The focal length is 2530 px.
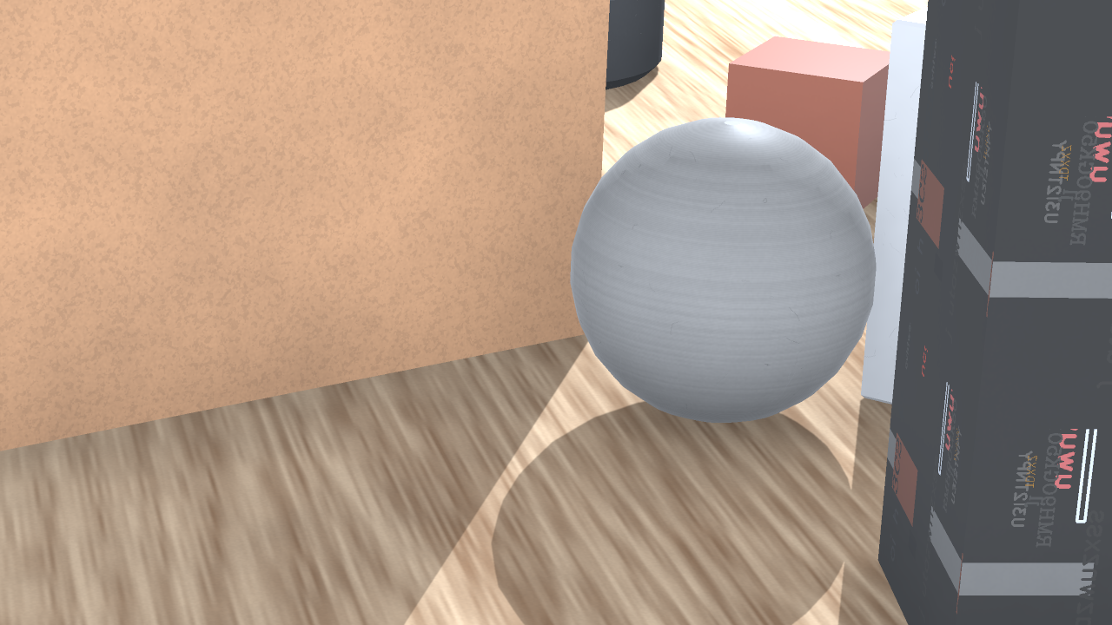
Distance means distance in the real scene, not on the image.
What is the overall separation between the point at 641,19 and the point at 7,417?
1.172ft

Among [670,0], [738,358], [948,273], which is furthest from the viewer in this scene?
[670,0]

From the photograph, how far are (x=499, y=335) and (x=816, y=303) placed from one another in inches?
3.80

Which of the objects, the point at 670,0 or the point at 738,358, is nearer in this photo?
the point at 738,358

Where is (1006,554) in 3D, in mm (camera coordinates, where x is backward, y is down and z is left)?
(-428, 41, -76)

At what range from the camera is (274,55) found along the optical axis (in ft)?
1.767

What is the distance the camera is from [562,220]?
1.958 ft

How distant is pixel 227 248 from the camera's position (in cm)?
54.6

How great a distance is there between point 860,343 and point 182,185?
6.86 inches

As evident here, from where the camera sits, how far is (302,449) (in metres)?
0.537

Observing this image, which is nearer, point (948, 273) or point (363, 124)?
point (948, 273)

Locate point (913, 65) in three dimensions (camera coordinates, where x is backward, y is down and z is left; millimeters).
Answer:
(-549, -54, -77)

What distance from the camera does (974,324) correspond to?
0.421 m

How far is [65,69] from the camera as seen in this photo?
1.680ft

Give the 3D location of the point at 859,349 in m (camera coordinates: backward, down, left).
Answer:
(-0.609, 0.009, -0.073)

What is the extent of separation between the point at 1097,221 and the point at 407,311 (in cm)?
20.9

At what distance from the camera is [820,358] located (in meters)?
0.535

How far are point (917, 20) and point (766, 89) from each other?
6.33 inches

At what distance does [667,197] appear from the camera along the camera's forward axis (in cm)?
52.8

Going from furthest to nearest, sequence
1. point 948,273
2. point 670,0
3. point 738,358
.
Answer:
point 670,0, point 738,358, point 948,273

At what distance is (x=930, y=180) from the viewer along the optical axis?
0.453 meters

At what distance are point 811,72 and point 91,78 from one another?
252 mm
